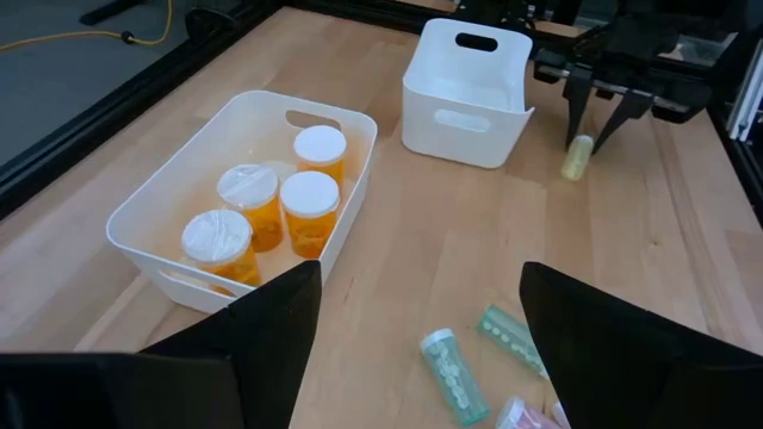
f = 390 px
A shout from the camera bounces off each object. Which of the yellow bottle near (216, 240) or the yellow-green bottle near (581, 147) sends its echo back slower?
The yellow-green bottle
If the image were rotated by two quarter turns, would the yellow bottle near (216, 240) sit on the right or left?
Right
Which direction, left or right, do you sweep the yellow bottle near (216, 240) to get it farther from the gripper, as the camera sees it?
Left
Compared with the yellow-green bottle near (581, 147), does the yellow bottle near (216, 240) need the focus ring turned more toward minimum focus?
Yes
